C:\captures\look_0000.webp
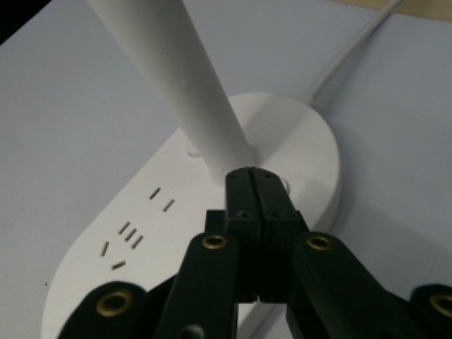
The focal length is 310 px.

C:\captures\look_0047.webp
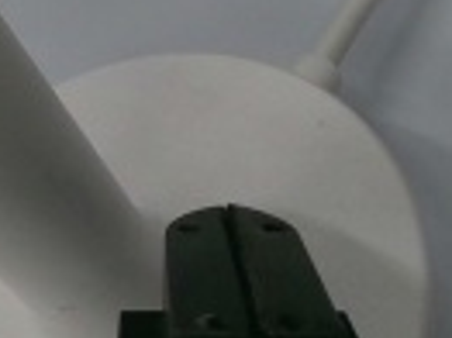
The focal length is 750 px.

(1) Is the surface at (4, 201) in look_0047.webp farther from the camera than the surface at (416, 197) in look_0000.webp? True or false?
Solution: false
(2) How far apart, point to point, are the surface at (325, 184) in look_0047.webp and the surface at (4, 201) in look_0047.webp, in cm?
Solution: 5.7
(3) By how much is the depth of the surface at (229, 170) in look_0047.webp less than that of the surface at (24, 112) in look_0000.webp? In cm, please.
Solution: 18.1
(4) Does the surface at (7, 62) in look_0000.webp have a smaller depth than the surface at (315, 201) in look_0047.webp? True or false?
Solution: false
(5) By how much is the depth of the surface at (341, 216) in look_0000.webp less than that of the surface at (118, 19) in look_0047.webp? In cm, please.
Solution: 4.3
